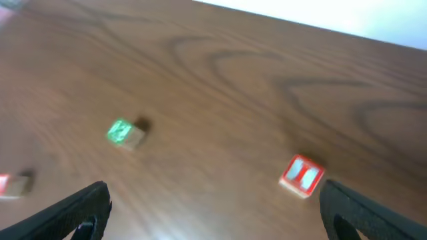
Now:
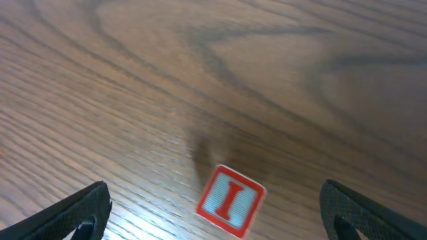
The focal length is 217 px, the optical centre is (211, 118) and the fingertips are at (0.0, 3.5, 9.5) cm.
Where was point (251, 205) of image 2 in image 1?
[315, 177]
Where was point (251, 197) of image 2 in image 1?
[315, 173]
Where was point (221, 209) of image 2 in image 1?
[296, 178]
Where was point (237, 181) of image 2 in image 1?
[307, 164]
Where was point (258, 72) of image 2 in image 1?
[320, 106]
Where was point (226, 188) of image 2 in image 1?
[300, 167]
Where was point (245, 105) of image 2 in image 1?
[310, 125]
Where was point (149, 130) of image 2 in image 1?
[248, 134]
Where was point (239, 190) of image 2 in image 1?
[308, 169]
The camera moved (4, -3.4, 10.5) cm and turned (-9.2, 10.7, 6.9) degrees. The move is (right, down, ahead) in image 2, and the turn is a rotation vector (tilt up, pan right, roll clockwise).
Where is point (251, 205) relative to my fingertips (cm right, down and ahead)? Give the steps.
Same point in image 1: (315, 177)
Lens distortion: small
Corrected for the turn = (315, 177) rotated by (9.2, -10.7, -6.9) degrees = (271, 129)
Shift in y = 129 − 205 = -76 px
Pixels from centre = 129 − 118 = 11 px
Depth = (focal length × move down − pixels from centre × move ahead) ÷ shift = (217 × (-3.4) − 11 × 10.5) ÷ (-76) = (-737.8 − 115.5) ÷ (-76) = -853.3 ÷ (-76) = 11.2 cm
Right of the camera = (x − centre x) × depth ÷ focal length = (251 − 211) × 11.2 ÷ 217 = 2.1 cm
Down from the camera = (y − centre y) × depth ÷ focal length = (205 − 118) × 11.2 ÷ 217 = 4.5 cm
Offset = (right, down, depth) − fingertips = (2.1, 4.5, 11.2) − (0.0, 3.5, 9.5) = (2.1, 1.0, 1.7) cm
Would the fingertips close on that exact spot? maybe
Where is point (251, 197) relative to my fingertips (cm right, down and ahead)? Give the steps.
Same point in image 1: (315, 173)
Lens distortion: small
Corrected for the turn = (315, 173) rotated by (9.2, -10.7, -6.9) degrees = (270, 125)
Shift in y = 125 − 197 = -72 px
Pixels from centre = 125 − 118 = 7 px
Depth = (focal length × move down − pixels from centre × move ahead) ÷ shift = (217 × (-3.4) − 7 × 10.5) ÷ (-72) = (-737.8 − 73.5) ÷ (-72) = -811.3 ÷ (-72) = 11.3 cm
Right of the camera = (x − centre x) × depth ÷ focal length = (251 − 211) × 11.3 ÷ 217 = 2.1 cm
Down from the camera = (y − centre y) × depth ÷ focal length = (197 − 118) × 11.3 ÷ 217 = 4.1 cm
Offset = (right, down, depth) − fingertips = (2.1, 4.1, 11.3) − (0.0, 3.5, 9.5) = (2.1, 0.6, 1.8) cm
Would the fingertips close on that exact spot? maybe
